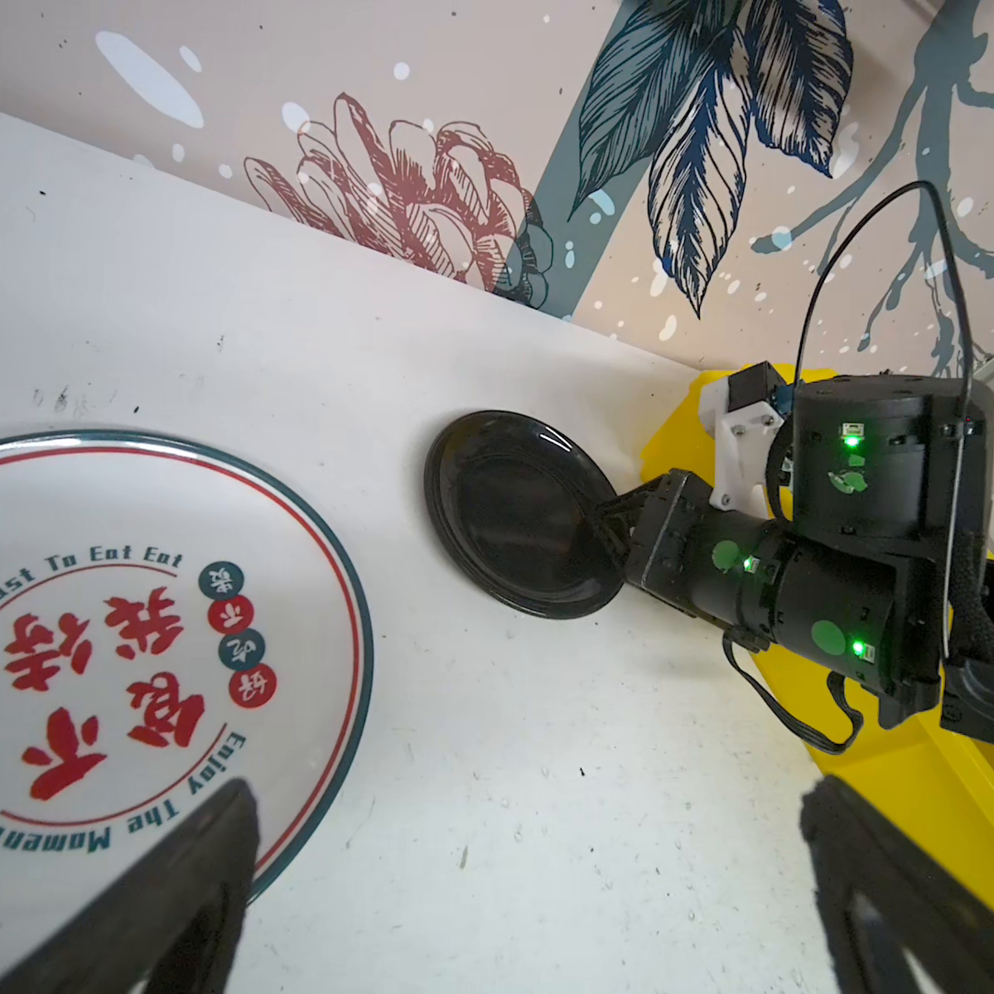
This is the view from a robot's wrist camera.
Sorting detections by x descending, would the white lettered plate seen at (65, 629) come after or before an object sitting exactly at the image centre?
after
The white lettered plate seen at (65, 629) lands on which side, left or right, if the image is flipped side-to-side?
right
